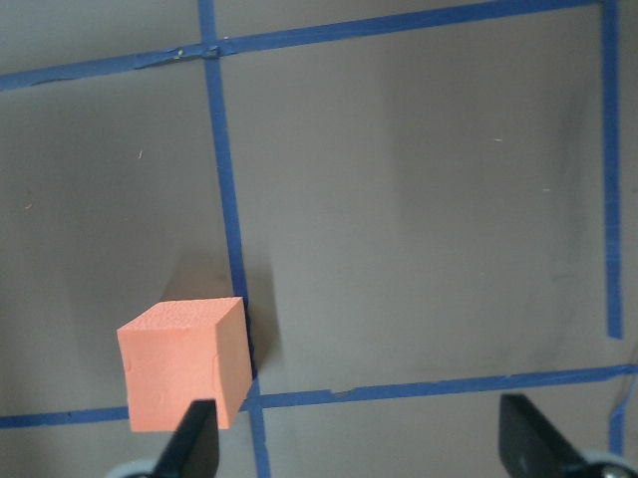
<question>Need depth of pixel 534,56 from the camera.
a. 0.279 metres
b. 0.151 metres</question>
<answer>a</answer>
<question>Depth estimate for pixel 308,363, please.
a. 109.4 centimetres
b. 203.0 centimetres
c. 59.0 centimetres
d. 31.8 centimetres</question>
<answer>d</answer>
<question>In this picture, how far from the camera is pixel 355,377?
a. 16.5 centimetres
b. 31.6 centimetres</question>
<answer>b</answer>
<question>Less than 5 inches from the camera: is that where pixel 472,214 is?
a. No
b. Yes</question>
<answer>a</answer>
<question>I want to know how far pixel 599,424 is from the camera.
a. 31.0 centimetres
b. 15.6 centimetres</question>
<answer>a</answer>
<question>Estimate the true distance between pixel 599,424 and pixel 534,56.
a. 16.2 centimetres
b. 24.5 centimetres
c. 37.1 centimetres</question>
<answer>b</answer>
